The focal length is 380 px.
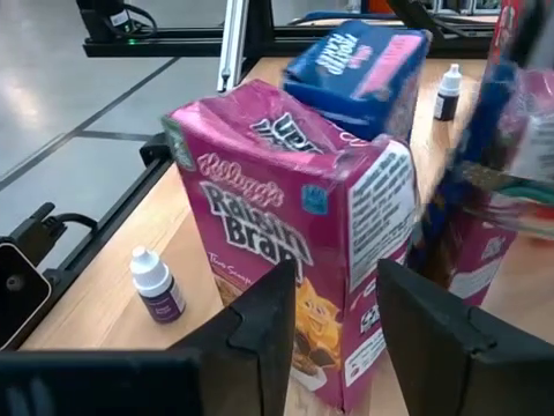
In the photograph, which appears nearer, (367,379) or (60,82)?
(367,379)

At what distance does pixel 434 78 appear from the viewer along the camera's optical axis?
412 mm

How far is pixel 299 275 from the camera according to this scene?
11.7 centimetres

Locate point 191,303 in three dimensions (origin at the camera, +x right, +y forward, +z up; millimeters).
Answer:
(-48, 215, -54)

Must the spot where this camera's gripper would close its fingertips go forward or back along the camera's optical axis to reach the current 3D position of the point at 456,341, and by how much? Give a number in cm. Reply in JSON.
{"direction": "back", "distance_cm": 4.8}

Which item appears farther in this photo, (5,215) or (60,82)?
(60,82)

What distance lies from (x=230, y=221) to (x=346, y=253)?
1.70 inches

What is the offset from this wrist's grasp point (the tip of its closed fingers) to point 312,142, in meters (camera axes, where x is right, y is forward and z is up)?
(-0.006, 0.006, 0.039)

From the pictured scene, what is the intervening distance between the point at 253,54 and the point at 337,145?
424mm

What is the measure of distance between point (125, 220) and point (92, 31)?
42.3 centimetres

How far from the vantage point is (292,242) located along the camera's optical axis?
11.0 cm

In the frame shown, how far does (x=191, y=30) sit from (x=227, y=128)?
532 millimetres

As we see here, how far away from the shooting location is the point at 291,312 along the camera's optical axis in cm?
8.9

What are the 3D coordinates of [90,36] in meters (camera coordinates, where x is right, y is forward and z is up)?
(-0.277, 0.571, 0.256)

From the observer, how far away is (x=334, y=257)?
0.101 meters

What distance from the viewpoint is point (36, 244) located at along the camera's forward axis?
223 millimetres

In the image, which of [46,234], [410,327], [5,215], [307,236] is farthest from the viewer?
[5,215]

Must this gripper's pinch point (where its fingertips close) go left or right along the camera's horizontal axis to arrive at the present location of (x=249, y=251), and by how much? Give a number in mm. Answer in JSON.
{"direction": "left", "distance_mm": 26}

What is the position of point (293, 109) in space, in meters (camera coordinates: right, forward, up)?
(0.006, 0.125, 0.033)

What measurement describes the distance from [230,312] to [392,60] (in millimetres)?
118

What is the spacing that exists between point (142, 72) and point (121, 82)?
20.8cm

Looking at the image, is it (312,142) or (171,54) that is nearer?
(312,142)

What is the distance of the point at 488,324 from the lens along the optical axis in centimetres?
6.4

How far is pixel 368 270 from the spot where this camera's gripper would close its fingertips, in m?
0.012

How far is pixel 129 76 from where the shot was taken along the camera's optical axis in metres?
3.035

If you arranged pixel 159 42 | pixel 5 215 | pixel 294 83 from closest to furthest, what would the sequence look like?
pixel 294 83
pixel 159 42
pixel 5 215

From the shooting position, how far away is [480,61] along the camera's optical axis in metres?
0.427
